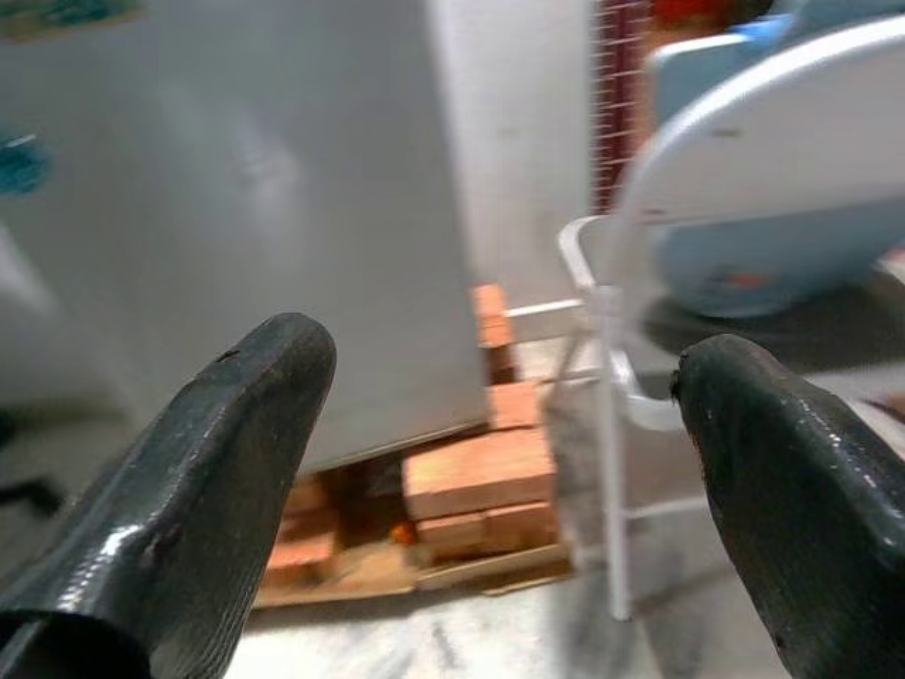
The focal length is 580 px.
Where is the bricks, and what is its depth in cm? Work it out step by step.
Pixel: (475, 490)
Opposite edges: (403, 485), (550, 460)
Apparent size = √((550 - 403)² + (485 - 460)²) = 149 px
True size ≈ 21.1 cm
Depth = focal length × true size / apparent size = 580 × 21.1 / 149 = 82.1 cm
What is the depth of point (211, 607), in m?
0.062
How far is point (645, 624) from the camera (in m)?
0.812
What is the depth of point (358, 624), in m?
0.856
